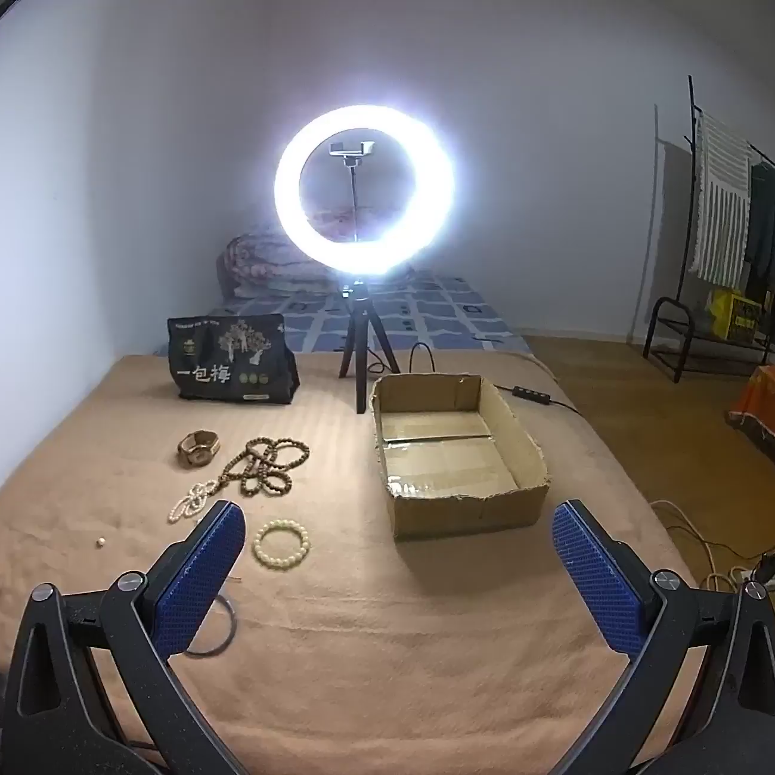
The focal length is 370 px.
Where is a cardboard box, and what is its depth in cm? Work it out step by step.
Location: (460, 464)
Endpoints: (380, 461), (533, 440)
Size in pixels = √((533 - 380)² + (461 - 440)²) = 154 px
Physical size ≈ 18.9 cm
Depth = focal length · physical size / size in pixels = 370 · 18.9 / 154 = 45.4 cm
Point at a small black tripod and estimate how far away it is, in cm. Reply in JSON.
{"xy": [364, 316], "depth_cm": 56.8}
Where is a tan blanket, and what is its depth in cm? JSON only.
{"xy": [453, 655], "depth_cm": 24.2}
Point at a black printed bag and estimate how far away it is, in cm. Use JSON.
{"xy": [222, 359], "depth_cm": 56.7}
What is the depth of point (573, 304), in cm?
184.0
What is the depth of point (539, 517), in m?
0.376
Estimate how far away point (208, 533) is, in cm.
8.4
